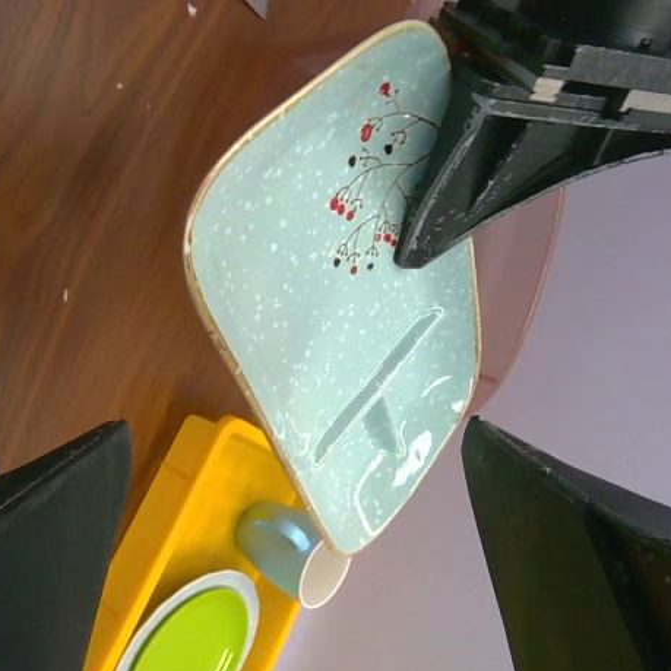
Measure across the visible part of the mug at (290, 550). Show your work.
Real size ≈ 12.5 cm
Edge pixels: (248, 508), (334, 594)
Apparent size = sqrt((334 - 248)^2 + (594 - 508)^2) = 122 px
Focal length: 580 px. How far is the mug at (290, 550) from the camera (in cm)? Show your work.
Distance = focal length * real size / apparent size = 580 * 12.5 / 122 = 59.4 cm
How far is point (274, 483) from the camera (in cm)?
64.2
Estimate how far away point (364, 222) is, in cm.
22.9
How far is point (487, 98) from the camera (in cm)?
19.0
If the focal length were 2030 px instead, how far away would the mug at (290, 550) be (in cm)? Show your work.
Distance = focal length * real size / apparent size = 2030 * 12.5 / 122 = 208.0 cm
